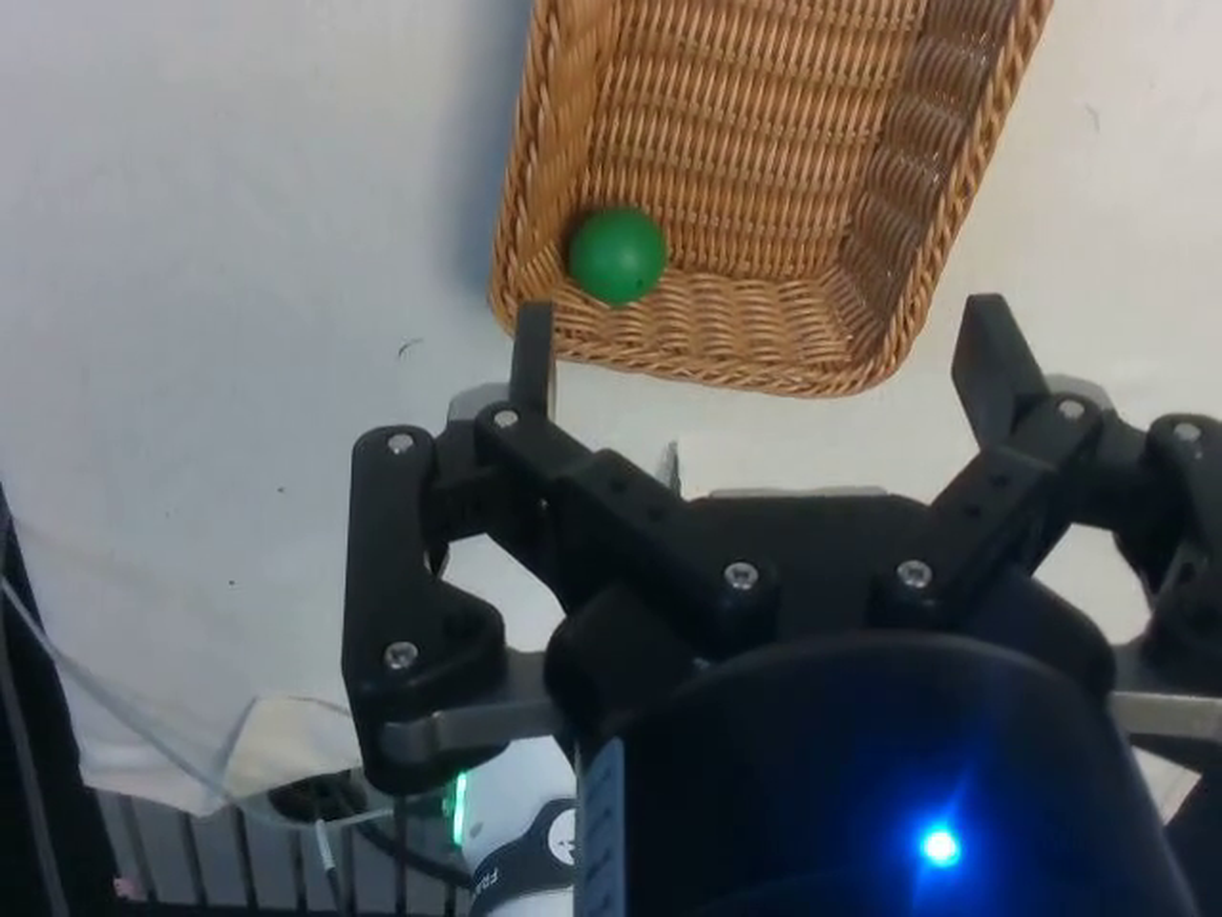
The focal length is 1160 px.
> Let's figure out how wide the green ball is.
~0.04 meters
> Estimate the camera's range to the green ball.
~0.52 meters
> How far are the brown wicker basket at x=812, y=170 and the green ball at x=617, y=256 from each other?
~0.10 meters
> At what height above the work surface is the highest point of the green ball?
~0.05 meters
